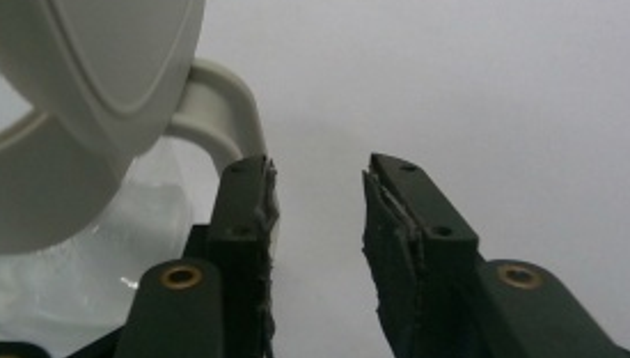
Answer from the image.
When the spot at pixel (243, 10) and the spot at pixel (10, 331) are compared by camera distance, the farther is the spot at pixel (243, 10).
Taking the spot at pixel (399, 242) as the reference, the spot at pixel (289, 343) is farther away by 89 mm.
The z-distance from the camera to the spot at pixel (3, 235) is 109 mm.
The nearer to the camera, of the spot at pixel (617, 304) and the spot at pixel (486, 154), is the spot at pixel (617, 304).
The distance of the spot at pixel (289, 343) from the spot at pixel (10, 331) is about 102 mm.
